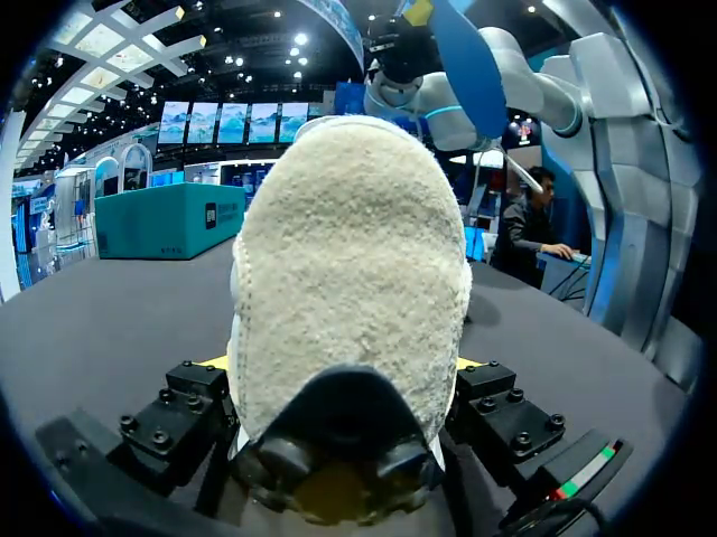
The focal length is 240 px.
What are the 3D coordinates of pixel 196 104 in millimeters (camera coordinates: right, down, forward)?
(-3593, -3797, 3619)

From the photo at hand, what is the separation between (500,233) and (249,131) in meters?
5.18

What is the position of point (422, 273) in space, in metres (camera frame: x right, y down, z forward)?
(0.017, 0.001, 0.055)

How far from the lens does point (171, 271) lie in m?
0.30

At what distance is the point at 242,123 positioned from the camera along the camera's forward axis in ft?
13.66

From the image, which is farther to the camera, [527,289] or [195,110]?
[195,110]

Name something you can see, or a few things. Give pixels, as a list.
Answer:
- insole (465, 67)

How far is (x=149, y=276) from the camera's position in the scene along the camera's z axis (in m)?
0.26

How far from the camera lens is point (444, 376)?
0.05 metres

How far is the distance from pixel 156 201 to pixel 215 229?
16.8 cm

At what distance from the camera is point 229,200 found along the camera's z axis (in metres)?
0.53

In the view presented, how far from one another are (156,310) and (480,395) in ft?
0.90

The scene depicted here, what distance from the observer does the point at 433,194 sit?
0.06 metres

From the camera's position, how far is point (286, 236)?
53 mm

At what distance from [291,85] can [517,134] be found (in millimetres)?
4989

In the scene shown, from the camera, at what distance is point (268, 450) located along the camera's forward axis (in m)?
0.04

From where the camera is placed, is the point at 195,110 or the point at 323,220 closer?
the point at 323,220

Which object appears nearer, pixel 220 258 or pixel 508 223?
pixel 220 258
